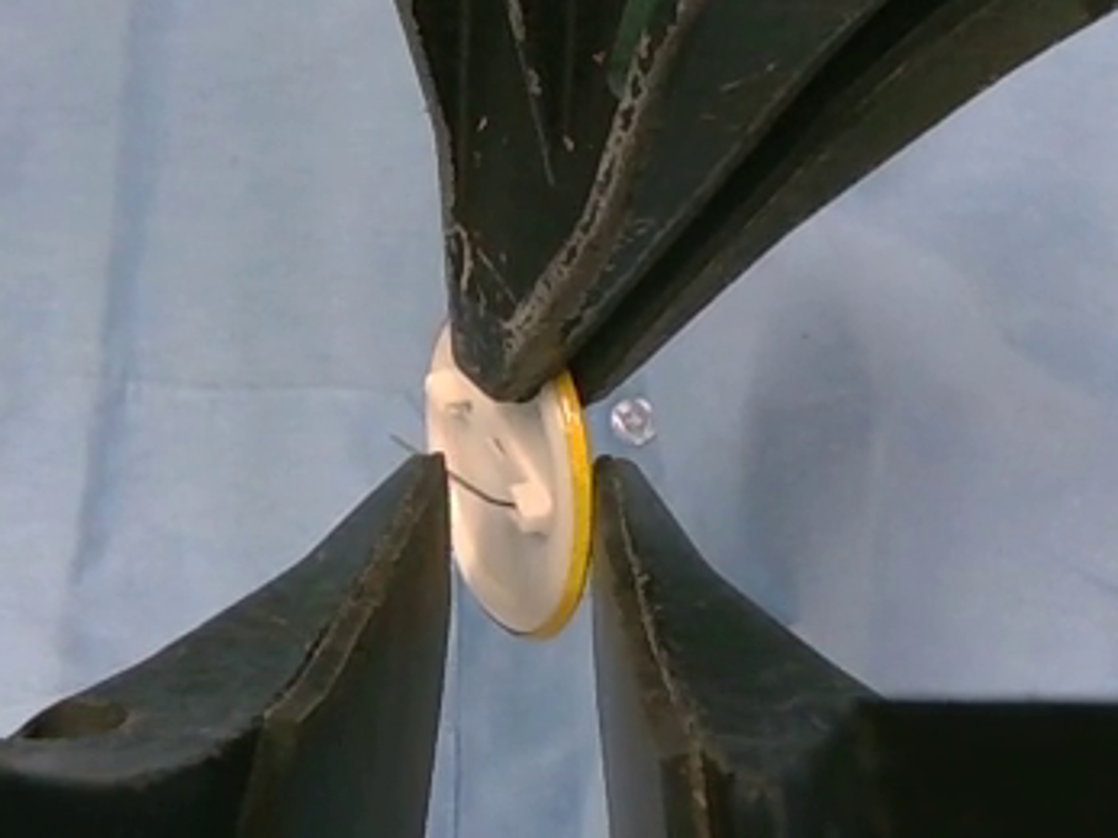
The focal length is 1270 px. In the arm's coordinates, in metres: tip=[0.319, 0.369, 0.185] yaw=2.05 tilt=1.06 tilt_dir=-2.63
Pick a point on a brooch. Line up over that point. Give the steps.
Brooch: pixel (507, 481)
Spot straight below the gripper: (511, 484)
Offset right in the image ~ 0.000 m
Offset up in the image ~ 0.000 m
Image right, in the arm's axes = (cos(yaw), sin(yaw)) = (cos(2.05), sin(2.05)) = (-0.461, 0.887)
Image up, in the arm's axes = (-sin(yaw), cos(yaw)) = (-0.887, -0.461)
Move = offset right * image right + offset up * image up = 0.000 * (-0.461, 0.887) + 0.000 * (-0.887, -0.461) = (0.000, 0.000) m
New position = tip + move = (0.319, 0.369) + (0.000, 0.000) = (0.319, 0.369) m
Distance to move = sqrt(0.000**2 + 0.000**2) = 0.000 m
Already lined up (within 0.02 m)? 0.000 < 0.02, so yes
